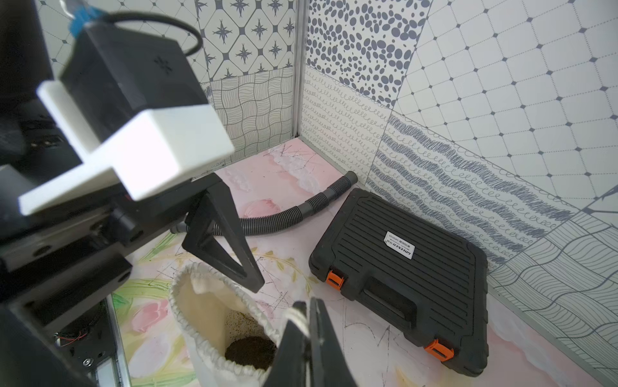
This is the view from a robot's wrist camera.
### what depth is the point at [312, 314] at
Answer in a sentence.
The camera sees the point at [312, 314] at a depth of 83 millimeters.

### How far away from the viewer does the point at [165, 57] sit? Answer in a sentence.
From the viewpoint of this photo, the point at [165, 57] is 73 millimeters away.

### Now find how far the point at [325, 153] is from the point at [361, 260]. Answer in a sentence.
Taking depth into account, the point at [361, 260] and the point at [325, 153] are 500 millimeters apart.

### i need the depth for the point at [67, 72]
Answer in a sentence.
The point at [67, 72] is at a depth of 66 millimeters.

